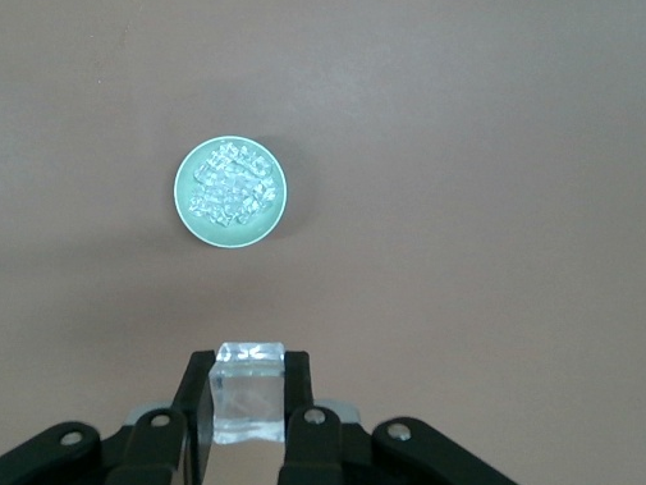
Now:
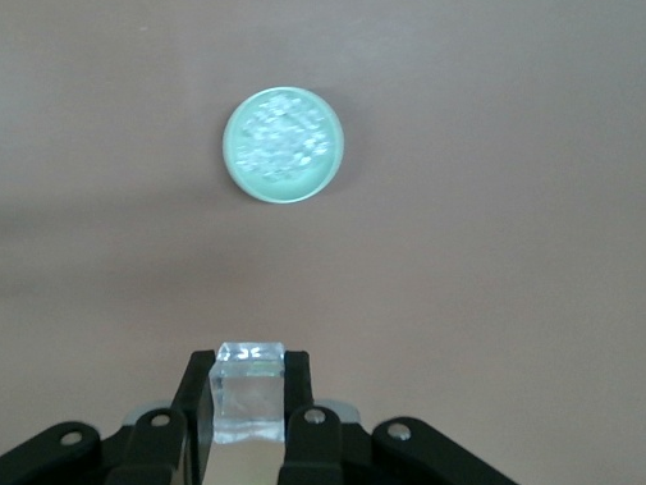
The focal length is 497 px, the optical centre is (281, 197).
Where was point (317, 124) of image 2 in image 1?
[265, 171]
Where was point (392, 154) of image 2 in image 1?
[341, 197]
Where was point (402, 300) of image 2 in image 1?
[357, 341]
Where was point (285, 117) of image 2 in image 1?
[234, 164]
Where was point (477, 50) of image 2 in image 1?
[420, 97]
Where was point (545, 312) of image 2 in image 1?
[501, 352]
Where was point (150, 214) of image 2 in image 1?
[107, 258]
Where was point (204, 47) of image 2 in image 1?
[157, 99]
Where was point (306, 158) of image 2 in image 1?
[255, 203]
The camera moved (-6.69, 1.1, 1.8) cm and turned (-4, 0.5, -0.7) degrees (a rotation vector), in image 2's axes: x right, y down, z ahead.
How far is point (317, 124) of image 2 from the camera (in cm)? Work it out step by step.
Same point in image 1: (265, 171)
Lens distortion: small
Without the rotation = (265, 171) rotated by (4, -0.5, 0.7) degrees = (261, 136)
Disparity in x = 261 − 317 = -56 px
Pixels from centre = 261 − 281 = -20 px
Depth = (focal length × move right − pixels from centre × move ahead) ÷ disparity = (497 × (-6.69) − (-20) × 1.8) ÷ (-56) = (-3324.93 − (-36)) ÷ (-56) = -3288.93 ÷ (-56) = 58.7 cm
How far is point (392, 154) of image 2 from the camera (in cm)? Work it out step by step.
Same point in image 1: (341, 197)
Lens distortion: small
Without the rotation = (341, 197) rotated by (4, -0.5, 0.7) degrees = (337, 163)
Disparity in x = 337 − 392 = -55 px
Pixels from centre = 337 − 281 = 56 px
Depth = (focal length × move right − pixels from centre × move ahead) ÷ disparity = (497 × (-6.69) − 56 × 1.8) ÷ (-55) = (-3324.93 − 100.8) ÷ (-55) = -3425.73 ÷ (-55) = 62.3 cm
